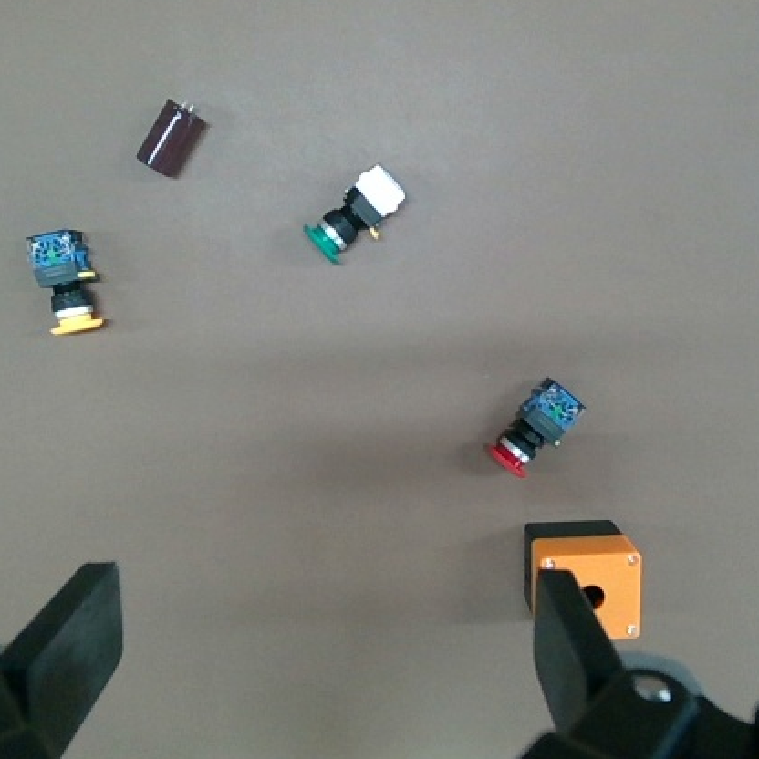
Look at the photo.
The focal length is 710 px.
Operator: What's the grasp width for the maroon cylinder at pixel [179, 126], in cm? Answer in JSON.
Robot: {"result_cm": 3.3}
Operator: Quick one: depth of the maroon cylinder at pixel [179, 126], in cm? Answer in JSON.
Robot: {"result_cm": 52.6}
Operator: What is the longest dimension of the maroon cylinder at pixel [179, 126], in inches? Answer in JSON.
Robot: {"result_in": 2.1}
